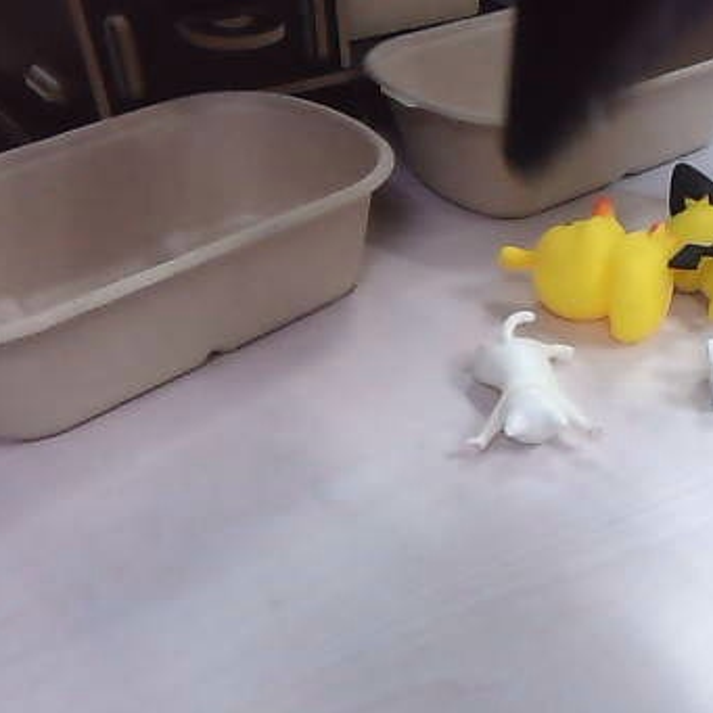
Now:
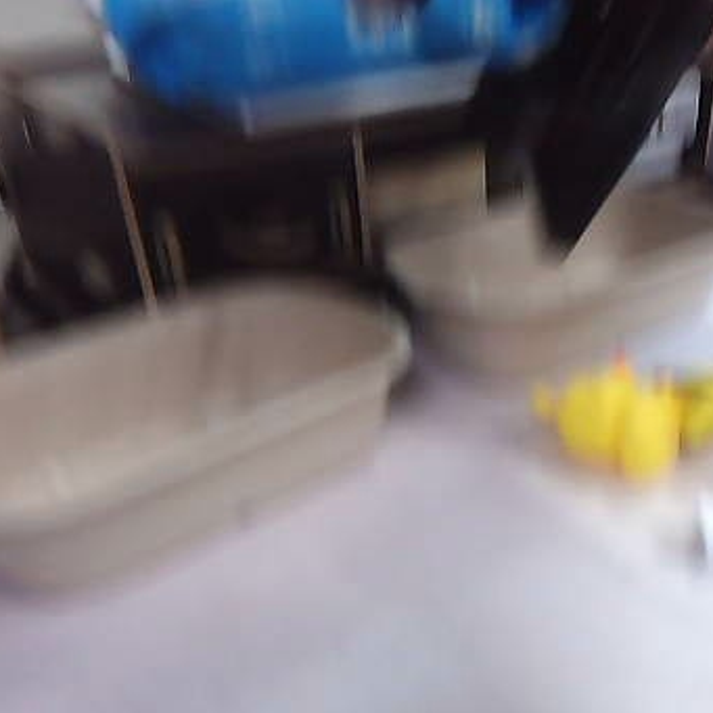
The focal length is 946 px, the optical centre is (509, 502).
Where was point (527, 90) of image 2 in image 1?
moved
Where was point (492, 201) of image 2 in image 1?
[485, 4]
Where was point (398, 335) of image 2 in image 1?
[382, 150]
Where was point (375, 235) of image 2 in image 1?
[354, 39]
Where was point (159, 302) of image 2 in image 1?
[113, 111]
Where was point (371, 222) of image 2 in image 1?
[349, 23]
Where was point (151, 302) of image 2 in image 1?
[103, 111]
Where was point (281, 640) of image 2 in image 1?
[258, 486]
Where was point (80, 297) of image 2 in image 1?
[32, 120]
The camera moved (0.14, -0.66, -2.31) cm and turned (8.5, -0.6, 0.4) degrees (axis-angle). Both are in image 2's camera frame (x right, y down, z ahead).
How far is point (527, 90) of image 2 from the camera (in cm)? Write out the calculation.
Same point in image 1: it moved, so can't triangulate
Depth ~ 30.5 cm
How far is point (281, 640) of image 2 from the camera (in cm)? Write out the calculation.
Same point in image 1: (258, 486)
Lens distortion: small
Without the rotation = (258, 486) rotated by (-8.5, 0.6, -0.4) degrees = (267, 629)
Parallax in x = 267 - 281 = -14 px
Pixels from centre = 267 - 509 = -242 px
Depth = (focal length * move right - pixels from centre * move ahead) / parallax = (946 * 0.14 - (-242) * (-2.31)) / (-14) = (132.44 - 559.02) / (-14) = -426.58 / (-14) = 30.5 cm
